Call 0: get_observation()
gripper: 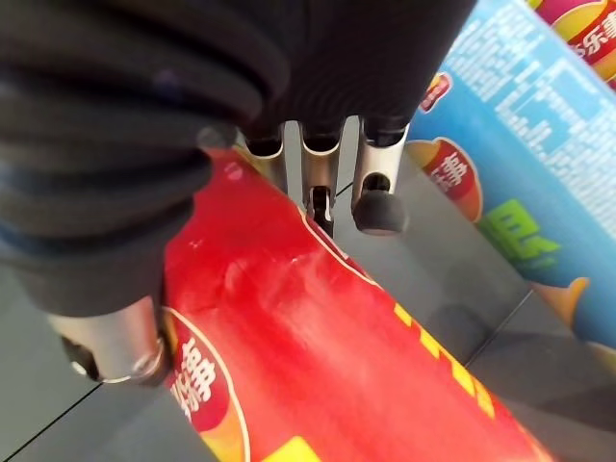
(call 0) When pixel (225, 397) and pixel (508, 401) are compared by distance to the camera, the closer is pixel (225, 397).
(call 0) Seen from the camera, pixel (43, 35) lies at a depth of 3.5 centimeters.
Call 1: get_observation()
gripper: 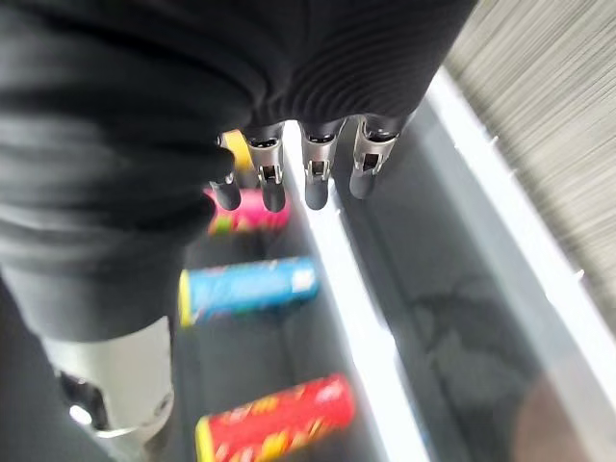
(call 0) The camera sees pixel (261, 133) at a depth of 11.9 centimeters.
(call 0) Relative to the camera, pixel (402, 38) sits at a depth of 6.1 centimeters.
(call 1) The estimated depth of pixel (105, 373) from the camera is 5.9 centimeters.
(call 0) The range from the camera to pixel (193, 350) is 9.1 centimeters.
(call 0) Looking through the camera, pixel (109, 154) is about 4.6 centimeters away.
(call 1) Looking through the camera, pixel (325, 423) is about 38.2 centimeters away.
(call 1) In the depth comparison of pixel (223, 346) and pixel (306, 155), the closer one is pixel (306, 155).
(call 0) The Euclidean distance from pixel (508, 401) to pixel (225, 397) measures 29.2 centimeters.
